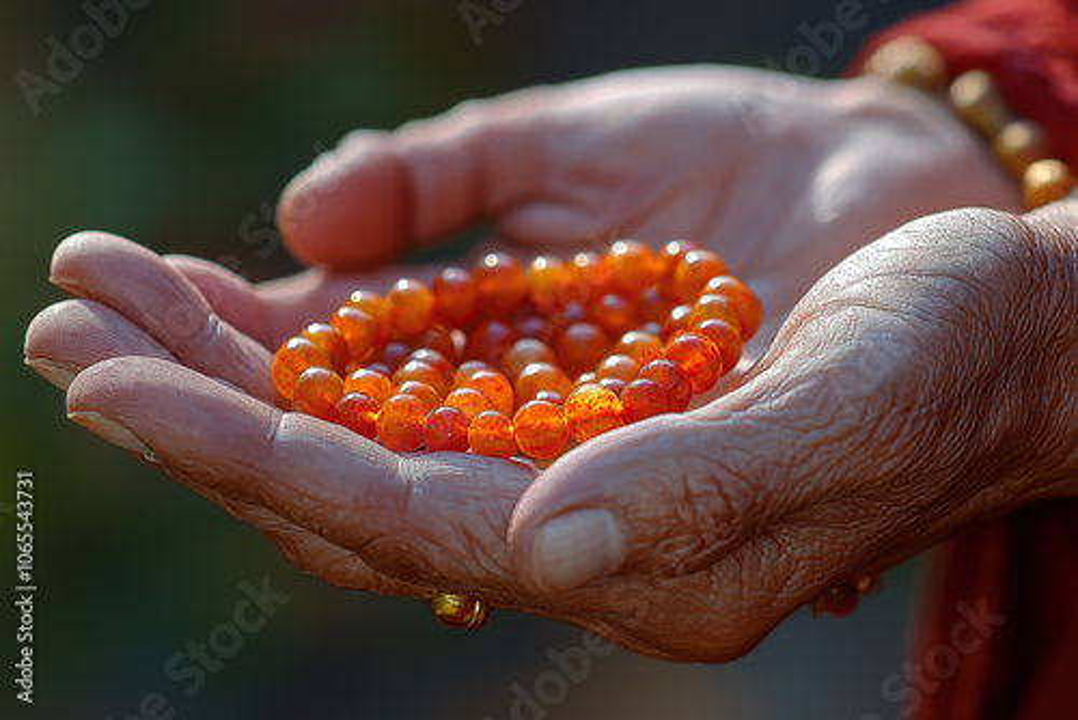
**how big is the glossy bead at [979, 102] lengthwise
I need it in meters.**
It's 0.012 meters long.

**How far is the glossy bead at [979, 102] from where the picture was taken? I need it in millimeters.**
Roughly 304 millimeters.

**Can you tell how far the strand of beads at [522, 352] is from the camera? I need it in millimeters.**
The depth is 280 millimeters.

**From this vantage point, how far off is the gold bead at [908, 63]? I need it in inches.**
The gold bead at [908, 63] sits about 12.7 inches away.

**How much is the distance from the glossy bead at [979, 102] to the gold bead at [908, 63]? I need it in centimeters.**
roughly 2.3 centimeters

